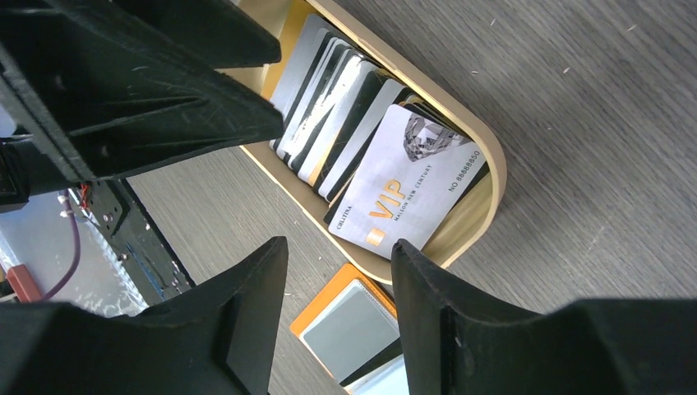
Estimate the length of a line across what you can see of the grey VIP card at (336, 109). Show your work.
True size ≈ 8.3 cm
Opposite edges: (300, 177), (364, 60)
Size in the image = √((364 - 300)² + (177 - 60)²) = 133 px
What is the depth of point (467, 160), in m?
0.173
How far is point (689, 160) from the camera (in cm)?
15.4
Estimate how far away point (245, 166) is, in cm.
30.0
